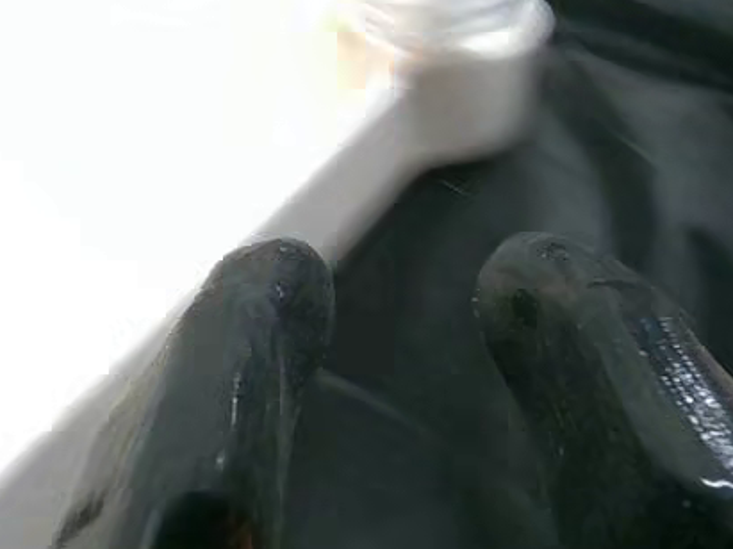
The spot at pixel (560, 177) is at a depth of 20 cm.
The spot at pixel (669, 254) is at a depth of 19 cm.
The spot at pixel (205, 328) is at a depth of 7 cm.
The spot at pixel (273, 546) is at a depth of 6 cm.
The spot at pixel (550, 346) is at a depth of 8 cm.
